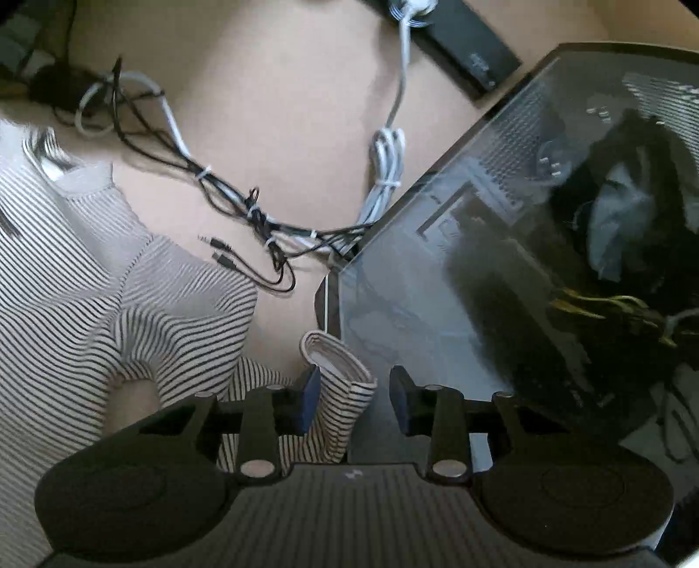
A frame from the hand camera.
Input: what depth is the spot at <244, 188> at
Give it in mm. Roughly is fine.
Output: The z-distance from the camera to the spot at <244, 188> is 370 mm.
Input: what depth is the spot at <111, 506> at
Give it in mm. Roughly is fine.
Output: The z-distance from the camera to the spot at <111, 506> is 36 mm.
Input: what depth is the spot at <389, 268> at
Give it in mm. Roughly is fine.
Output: The z-distance from the camera to the spot at <389, 268> is 300 mm.
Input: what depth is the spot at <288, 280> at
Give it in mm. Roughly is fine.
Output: The z-distance from the camera to the spot at <288, 280> is 351 mm.
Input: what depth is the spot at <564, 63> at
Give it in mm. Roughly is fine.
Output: The z-distance from the camera to the spot at <564, 63> is 208 mm.
